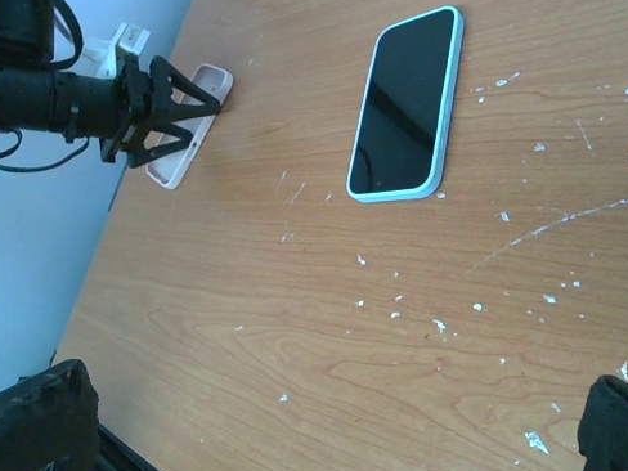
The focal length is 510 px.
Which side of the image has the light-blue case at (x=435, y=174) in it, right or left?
Right

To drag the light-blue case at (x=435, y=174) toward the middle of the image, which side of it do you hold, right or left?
Left

